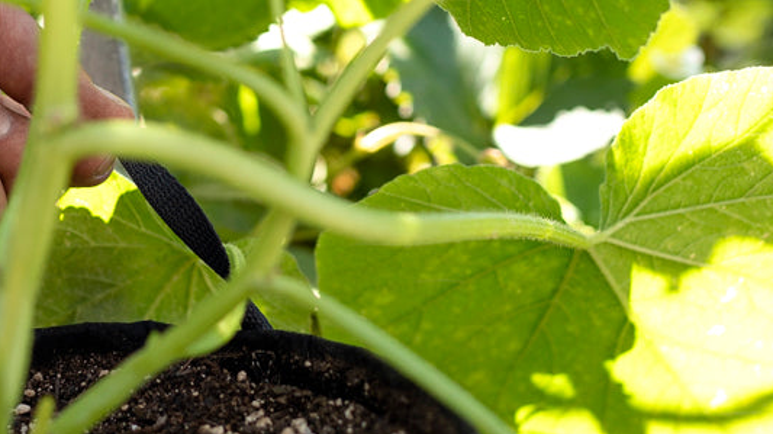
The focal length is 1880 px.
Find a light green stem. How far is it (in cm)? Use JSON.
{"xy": [312, 198], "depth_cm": 43.2}
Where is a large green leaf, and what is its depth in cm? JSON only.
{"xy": [653, 288], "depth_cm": 60.6}
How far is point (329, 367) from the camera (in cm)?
56.8
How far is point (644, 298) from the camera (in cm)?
60.8
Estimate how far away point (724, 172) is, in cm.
59.7
